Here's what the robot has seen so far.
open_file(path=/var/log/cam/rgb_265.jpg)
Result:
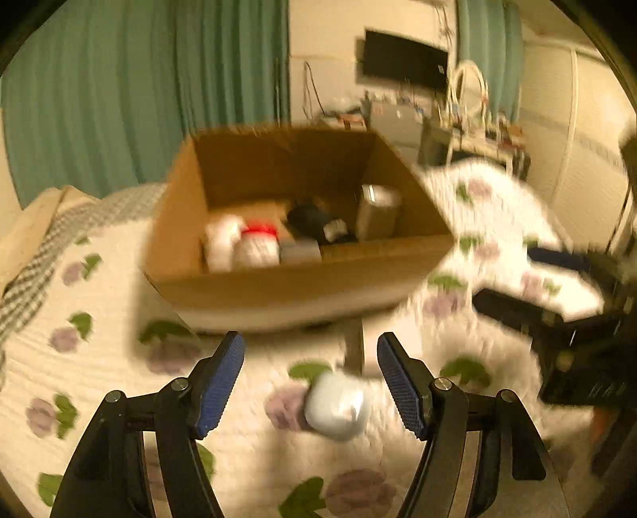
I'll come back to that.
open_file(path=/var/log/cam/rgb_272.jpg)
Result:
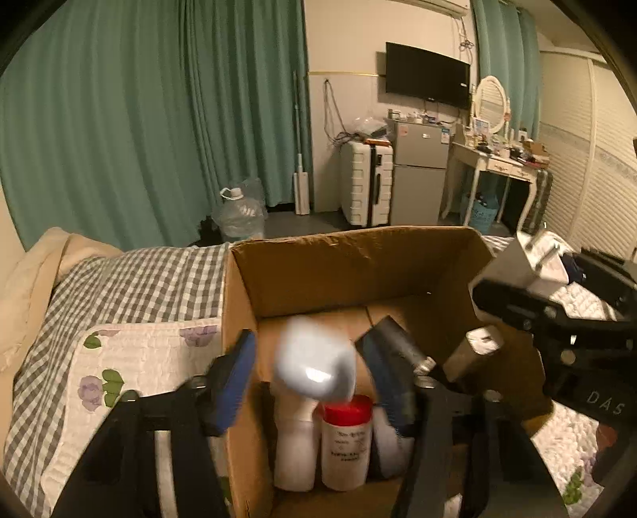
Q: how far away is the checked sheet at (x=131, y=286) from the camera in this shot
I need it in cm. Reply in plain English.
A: Estimated at 29.6 centimeters.
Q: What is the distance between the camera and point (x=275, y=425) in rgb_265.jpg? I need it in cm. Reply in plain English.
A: The camera is 15.7 centimeters from point (x=275, y=425) in rgb_265.jpg.
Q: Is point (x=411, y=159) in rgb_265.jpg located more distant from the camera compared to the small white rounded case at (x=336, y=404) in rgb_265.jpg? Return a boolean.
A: true
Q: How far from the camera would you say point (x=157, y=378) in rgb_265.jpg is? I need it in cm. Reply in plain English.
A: Close to 16.4 centimeters.
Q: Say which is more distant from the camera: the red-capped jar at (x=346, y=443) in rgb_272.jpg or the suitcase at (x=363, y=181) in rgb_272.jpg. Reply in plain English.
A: The suitcase, it's more distant.
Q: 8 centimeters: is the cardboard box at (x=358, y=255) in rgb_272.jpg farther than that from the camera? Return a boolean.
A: true
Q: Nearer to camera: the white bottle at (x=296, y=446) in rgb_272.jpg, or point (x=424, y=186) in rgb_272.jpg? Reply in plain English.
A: Going with the white bottle at (x=296, y=446) in rgb_272.jpg.
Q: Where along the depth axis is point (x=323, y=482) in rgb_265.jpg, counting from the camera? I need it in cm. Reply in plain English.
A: That's 12.5 centimeters.
